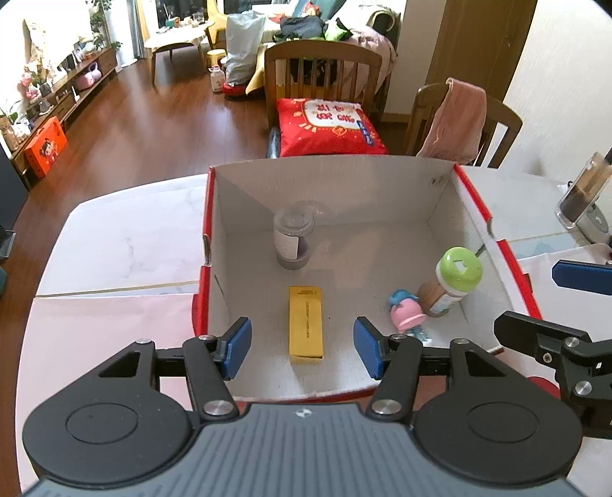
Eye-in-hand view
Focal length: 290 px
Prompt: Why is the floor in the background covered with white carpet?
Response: It isn't; the floor is a shiny reddish-brown wood.

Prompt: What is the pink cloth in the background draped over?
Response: A wooden chair

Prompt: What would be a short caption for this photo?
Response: Robot gripper over a box of small items

Prompt: Depth check: which is nearer the camera, the pink cloth seen at (457, 120) or the yellow carton seen at (305, 326)?
Response: the yellow carton

